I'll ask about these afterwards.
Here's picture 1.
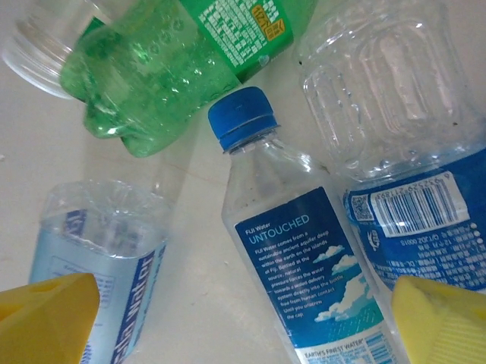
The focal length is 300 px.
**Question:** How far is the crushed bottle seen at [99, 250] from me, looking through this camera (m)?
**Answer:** The crushed bottle seen at [99, 250] sits about 0.137 meters away.

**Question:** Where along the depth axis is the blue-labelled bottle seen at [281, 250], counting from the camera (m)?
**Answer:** That's 0.122 meters.

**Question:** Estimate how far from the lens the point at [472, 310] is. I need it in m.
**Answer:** It's about 0.068 meters away.

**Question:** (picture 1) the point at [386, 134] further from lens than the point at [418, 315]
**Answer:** Yes

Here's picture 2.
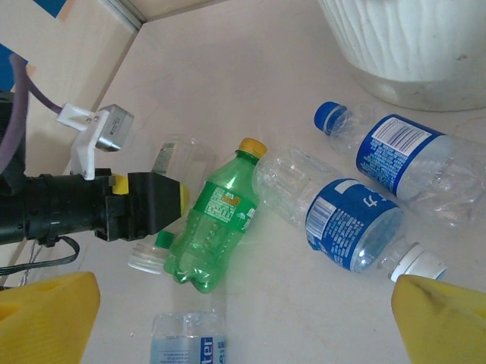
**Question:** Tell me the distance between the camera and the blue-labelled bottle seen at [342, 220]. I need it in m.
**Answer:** I'd say 0.211 meters.

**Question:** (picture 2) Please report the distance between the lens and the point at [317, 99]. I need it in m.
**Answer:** I'd say 0.342 meters.

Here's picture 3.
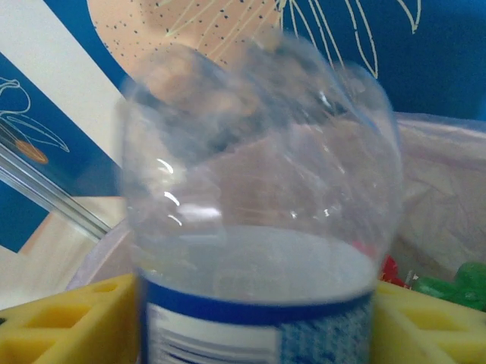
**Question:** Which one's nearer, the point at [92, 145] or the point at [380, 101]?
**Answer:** The point at [380, 101], I think.

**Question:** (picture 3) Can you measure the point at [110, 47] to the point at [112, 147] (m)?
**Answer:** Straight line: 0.175 meters.

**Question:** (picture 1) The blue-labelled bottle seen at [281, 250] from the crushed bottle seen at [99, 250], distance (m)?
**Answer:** ~0.084 meters

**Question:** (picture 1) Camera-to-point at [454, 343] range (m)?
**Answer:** Somewhere near 0.068 meters.

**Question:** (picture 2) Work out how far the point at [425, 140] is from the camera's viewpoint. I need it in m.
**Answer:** The depth is 0.208 meters.

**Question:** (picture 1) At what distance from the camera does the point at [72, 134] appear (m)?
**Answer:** It's 0.195 meters away.

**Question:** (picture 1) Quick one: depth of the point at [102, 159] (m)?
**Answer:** About 0.193 meters.

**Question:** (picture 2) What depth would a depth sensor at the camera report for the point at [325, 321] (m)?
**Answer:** Around 0.247 meters.

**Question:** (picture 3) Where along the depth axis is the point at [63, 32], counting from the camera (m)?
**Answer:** 0.284 meters or so.

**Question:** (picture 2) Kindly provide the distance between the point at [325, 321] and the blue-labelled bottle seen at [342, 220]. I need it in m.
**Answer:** Around 0.096 meters, point to point.

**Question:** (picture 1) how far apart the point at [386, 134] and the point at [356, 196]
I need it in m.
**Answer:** 0.029 meters or so.

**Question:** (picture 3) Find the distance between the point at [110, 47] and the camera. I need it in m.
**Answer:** Estimated at 0.280 meters.

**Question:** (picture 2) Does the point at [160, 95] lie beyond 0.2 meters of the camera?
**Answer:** Yes

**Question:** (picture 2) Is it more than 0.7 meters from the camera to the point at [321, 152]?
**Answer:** No

